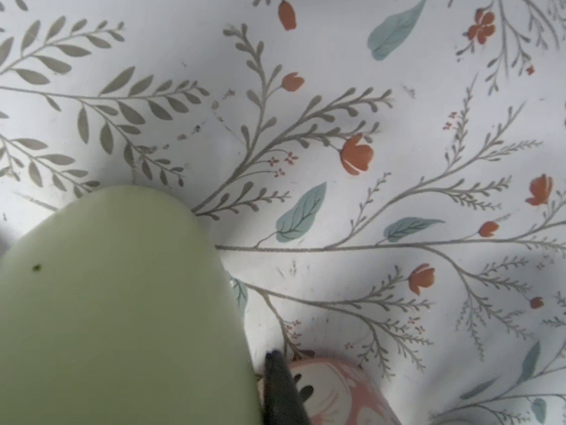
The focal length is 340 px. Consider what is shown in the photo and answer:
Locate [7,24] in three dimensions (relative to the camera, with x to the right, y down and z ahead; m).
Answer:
(-0.093, -0.059, 0.101)

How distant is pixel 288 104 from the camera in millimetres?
136

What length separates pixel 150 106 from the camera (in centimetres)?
12.2

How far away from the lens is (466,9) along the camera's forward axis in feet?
0.472

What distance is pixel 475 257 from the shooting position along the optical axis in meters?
0.187

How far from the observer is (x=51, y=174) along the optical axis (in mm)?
119

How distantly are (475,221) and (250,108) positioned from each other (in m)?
0.126

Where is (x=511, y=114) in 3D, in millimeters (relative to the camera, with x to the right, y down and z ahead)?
(106, -44, 166)

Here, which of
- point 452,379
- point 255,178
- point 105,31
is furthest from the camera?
point 452,379

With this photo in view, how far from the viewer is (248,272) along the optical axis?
0.155m

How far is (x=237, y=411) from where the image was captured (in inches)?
3.00

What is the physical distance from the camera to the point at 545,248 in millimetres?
198

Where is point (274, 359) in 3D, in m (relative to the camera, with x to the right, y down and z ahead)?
(-0.003, 0.036, 0.094)

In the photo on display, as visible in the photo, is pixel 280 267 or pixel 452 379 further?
pixel 452 379

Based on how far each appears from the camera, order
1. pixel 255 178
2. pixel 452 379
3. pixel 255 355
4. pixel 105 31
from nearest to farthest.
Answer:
pixel 105 31 < pixel 255 178 < pixel 255 355 < pixel 452 379

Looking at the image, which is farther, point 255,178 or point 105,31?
point 255,178

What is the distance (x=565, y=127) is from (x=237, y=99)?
0.536ft

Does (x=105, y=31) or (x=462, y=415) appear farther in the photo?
(x=462, y=415)

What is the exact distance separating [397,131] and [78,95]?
131mm

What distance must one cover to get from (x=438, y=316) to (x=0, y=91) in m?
0.219

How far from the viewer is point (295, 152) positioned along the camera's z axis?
14.3cm

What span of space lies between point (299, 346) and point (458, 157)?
11.4cm

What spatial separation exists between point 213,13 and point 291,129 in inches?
2.01
